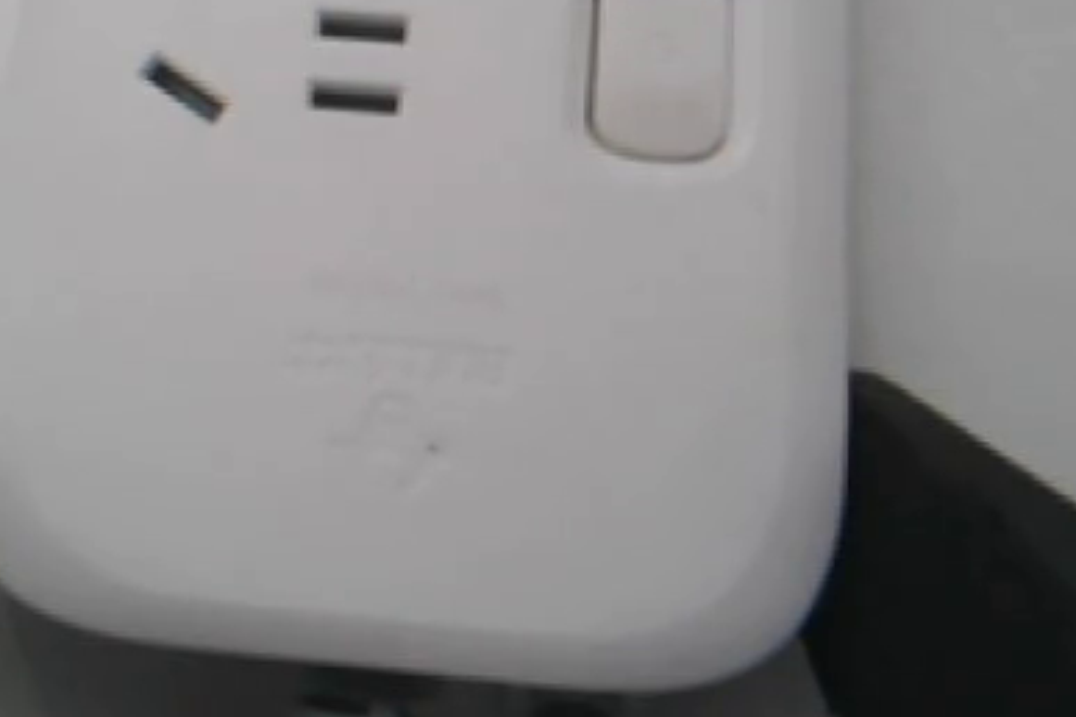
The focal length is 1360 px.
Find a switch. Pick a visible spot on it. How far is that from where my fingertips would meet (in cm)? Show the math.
Where the fingertips would meet: pixel (403, 530), depth ~ 12.0 cm
Switch: pixel (657, 104), depth ~ 11.4 cm
Forward = object depth - fingertip depth = 11.4 - 12.0 = -0.6 cm
Right of the fingertips ~ 2.1 cm
Down from the fingertips ~ -3.7 cm
Distance = sqrt(forward**2 + right**2 + down**2) = sqrt((-0.6)**2 + 2.1**2 + (-3.7)**2) = 4.3 cm
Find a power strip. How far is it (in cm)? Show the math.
Location: (410, 304)
Edge pixels: (3, 119), (840, 126)
Size in the image = sqrt((840 - 3)**2 + (126 - 119)**2) = 837 px
Actual size ~ 7.1 cm
Depth = focal length * actual size / size in the image = 1360 * 7.1 / 837 = 11.5 cm
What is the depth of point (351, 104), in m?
0.116
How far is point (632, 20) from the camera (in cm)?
11.6
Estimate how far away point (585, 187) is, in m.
0.111
